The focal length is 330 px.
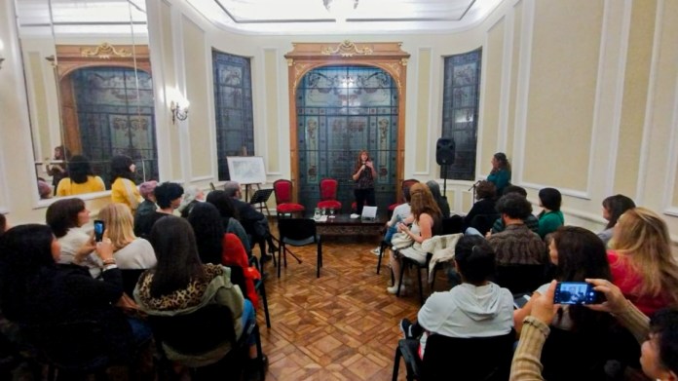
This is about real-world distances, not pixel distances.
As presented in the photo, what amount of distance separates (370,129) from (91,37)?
4.71 meters

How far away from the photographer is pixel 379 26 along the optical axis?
6.21 m

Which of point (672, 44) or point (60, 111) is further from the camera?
point (60, 111)

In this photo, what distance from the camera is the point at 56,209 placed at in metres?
1.96

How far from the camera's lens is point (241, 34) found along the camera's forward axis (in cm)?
621

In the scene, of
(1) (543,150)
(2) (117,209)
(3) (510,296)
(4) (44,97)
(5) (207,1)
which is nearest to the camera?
(3) (510,296)

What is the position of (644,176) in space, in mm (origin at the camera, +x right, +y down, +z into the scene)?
(2338, -104, 2506)

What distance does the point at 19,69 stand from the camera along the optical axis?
250 centimetres

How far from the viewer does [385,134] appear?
678cm

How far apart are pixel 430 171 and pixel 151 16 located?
5161mm

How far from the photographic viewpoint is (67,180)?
295cm

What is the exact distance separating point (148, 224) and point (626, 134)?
3.96m

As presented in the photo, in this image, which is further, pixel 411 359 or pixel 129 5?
pixel 129 5

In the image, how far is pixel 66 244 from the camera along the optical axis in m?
1.91

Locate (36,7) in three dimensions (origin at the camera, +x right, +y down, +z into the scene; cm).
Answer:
(-245, -149, 265)

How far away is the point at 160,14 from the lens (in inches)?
169

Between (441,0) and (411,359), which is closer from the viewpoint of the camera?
(411,359)

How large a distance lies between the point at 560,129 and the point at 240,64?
5.45 metres

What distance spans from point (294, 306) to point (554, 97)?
11.9ft

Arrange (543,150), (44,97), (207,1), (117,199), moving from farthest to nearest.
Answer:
(207,1) → (543,150) → (117,199) → (44,97)

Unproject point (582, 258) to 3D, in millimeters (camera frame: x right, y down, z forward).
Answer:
(999, 280, 1345)

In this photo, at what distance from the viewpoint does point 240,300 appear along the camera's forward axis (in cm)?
170

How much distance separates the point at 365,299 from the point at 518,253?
1.54 meters
